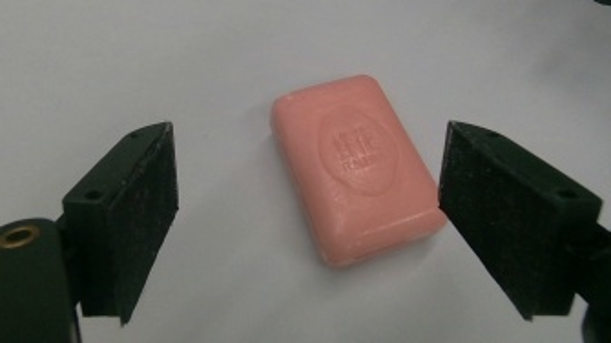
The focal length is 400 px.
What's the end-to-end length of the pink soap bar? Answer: It's about 74 millimeters long.
